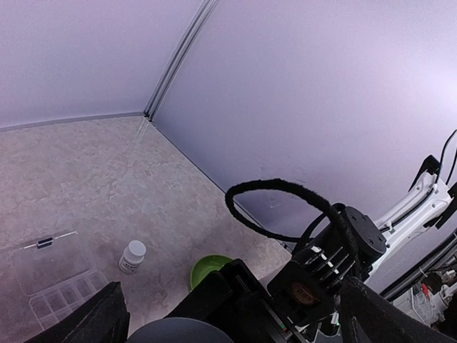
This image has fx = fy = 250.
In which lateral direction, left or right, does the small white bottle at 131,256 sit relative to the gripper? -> Left
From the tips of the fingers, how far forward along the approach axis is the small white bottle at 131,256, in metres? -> 0.195 metres
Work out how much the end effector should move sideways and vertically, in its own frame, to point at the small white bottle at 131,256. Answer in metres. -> Left 0.148 metres, then down 0.180 metres
